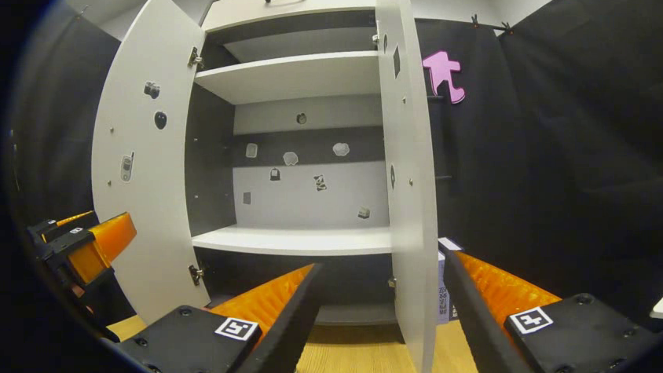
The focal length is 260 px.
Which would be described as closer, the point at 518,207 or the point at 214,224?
the point at 214,224

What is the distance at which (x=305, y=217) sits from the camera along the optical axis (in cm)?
82.2

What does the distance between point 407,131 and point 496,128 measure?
2.970 feet

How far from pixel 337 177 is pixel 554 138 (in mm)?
916

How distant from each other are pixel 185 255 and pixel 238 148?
0.460 metres

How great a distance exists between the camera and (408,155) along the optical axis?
0.280 metres

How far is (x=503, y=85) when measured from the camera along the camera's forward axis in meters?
0.888

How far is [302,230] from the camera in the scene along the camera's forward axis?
746mm

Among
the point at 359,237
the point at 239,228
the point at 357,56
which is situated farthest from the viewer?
the point at 239,228

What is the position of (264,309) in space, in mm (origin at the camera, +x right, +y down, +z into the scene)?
(-34, 66, 104)

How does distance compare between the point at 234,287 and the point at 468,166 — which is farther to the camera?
the point at 468,166

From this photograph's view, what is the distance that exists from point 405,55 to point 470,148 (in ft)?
2.756

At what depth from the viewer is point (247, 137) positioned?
83.2cm

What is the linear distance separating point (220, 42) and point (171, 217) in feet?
1.897

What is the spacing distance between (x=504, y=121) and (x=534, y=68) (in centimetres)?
35.0

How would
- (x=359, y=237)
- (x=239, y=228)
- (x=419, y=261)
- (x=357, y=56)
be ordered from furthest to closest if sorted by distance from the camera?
(x=239, y=228) > (x=359, y=237) > (x=357, y=56) > (x=419, y=261)

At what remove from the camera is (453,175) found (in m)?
0.928

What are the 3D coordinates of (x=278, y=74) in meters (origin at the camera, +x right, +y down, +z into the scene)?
(-0.150, -0.323, 0.586)

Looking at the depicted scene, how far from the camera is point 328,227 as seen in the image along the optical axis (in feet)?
2.546

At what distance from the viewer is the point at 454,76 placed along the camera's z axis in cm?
93.0

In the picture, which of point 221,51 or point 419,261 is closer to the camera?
point 419,261

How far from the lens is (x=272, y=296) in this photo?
118mm

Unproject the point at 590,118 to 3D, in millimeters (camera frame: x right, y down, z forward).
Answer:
(958, -250, 526)
